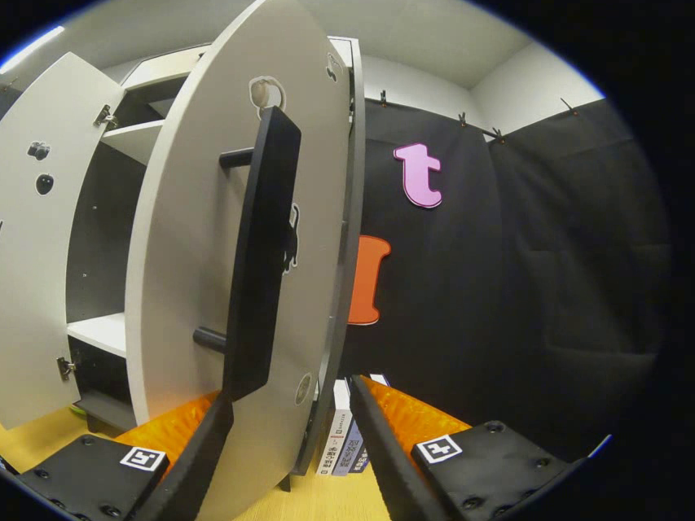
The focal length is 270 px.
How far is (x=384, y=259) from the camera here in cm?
88.1

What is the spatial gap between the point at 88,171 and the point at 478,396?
1427 mm

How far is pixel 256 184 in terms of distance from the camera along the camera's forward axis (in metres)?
0.12

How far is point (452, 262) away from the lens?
2.972 feet

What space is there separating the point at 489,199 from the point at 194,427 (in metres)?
1.17

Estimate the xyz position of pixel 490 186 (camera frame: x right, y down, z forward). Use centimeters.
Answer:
(63.5, -35.7, 96.5)

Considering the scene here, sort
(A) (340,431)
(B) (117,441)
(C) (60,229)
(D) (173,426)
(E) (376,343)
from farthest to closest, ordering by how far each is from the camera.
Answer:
(E) (376,343) > (A) (340,431) > (C) (60,229) > (D) (173,426) > (B) (117,441)

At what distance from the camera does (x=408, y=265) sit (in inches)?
34.93

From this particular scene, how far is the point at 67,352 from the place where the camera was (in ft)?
0.80

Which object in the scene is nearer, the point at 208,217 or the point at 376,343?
the point at 208,217

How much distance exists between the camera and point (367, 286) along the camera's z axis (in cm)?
85.0

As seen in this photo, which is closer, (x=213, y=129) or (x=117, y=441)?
(x=117, y=441)

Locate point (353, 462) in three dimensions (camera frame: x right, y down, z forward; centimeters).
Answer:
(5.7, 53.5, 44.4)

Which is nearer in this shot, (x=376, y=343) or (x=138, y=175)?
(x=138, y=175)

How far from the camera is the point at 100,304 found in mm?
379

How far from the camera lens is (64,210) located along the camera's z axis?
24.1 cm

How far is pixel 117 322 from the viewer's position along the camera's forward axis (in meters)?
0.39

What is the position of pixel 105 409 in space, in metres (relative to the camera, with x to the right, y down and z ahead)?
(-0.485, 0.363, 0.277)

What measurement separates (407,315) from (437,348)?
7.48 inches

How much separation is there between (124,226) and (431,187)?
3.306 feet

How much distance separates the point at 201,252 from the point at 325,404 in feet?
1.04

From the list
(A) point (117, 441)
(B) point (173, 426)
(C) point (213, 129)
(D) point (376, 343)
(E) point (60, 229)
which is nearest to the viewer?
(A) point (117, 441)

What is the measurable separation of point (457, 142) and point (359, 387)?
3.924 ft
